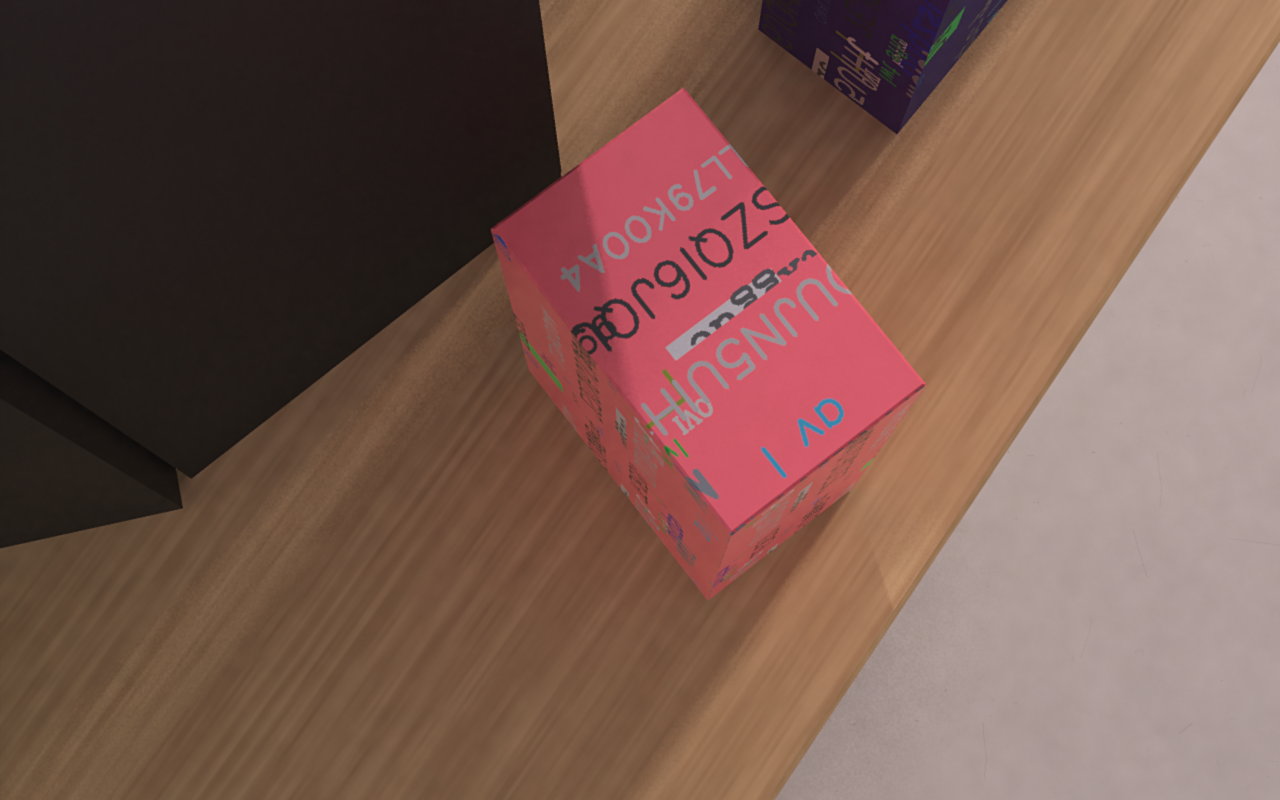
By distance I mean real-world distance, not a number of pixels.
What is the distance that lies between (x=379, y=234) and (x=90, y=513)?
134 millimetres

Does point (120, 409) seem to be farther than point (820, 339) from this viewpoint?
Yes

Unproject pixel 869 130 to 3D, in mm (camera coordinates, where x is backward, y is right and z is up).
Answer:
(-656, 78, 92)

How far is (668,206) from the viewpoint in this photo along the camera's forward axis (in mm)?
476

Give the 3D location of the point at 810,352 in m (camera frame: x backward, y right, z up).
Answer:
(-0.469, 0.042, 0.012)

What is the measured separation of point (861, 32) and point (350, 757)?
282 millimetres

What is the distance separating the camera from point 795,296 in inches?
18.56

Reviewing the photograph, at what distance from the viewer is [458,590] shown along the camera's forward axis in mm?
625

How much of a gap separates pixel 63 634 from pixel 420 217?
18.5 centimetres

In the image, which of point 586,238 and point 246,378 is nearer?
point 586,238

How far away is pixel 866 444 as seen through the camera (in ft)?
1.652

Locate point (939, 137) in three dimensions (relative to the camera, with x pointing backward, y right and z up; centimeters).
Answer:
(-65.5, 10.2, 9.0)

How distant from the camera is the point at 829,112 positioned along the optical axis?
0.657 meters

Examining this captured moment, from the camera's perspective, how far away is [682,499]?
0.499 meters

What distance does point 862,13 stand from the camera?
1.940ft

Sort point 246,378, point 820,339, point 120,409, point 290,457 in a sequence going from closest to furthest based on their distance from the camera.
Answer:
1. point 820,339
2. point 120,409
3. point 246,378
4. point 290,457

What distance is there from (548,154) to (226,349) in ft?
0.407

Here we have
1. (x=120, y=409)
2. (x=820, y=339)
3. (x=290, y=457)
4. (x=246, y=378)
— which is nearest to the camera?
(x=820, y=339)

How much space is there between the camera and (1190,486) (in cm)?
154.2

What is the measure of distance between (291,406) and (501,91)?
15.7cm

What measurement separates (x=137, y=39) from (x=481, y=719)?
0.305 m

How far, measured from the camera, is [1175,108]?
657mm
